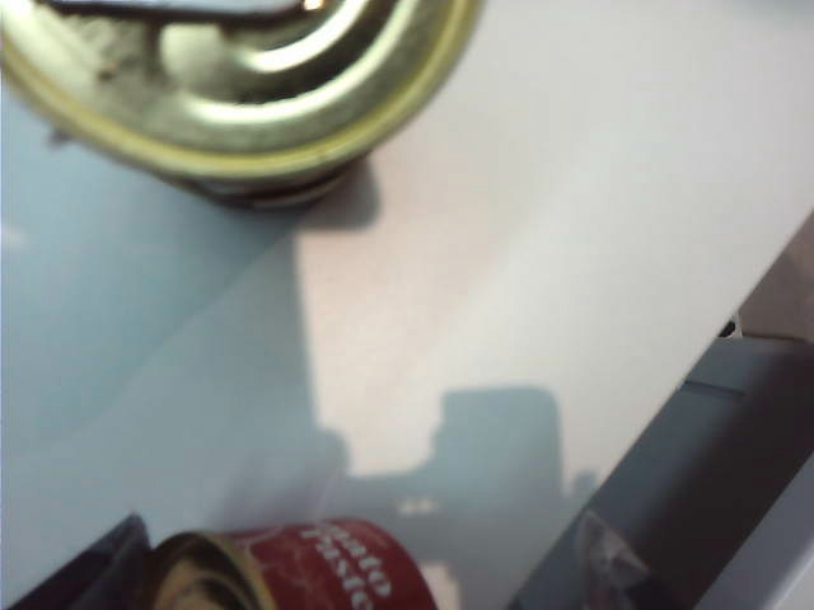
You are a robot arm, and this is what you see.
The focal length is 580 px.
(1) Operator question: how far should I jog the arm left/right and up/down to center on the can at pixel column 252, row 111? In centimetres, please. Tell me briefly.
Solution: About 0.8 cm to the left and 6.8 cm up.
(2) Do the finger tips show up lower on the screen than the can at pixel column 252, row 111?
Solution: Yes.
